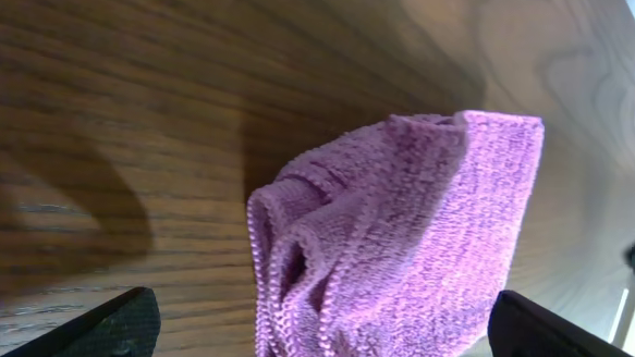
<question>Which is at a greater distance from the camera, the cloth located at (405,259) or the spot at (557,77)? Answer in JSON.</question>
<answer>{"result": "spot at (557,77)"}</answer>
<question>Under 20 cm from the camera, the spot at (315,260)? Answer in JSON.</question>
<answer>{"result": true}</answer>
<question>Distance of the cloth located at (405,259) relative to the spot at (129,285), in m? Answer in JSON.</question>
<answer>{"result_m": 0.088}</answer>
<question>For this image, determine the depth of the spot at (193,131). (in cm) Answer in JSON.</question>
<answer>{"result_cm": 11.2}</answer>
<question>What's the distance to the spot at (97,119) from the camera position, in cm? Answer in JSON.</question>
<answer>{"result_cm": 9.6}</answer>
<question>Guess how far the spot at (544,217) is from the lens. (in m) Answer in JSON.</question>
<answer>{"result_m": 0.333}</answer>
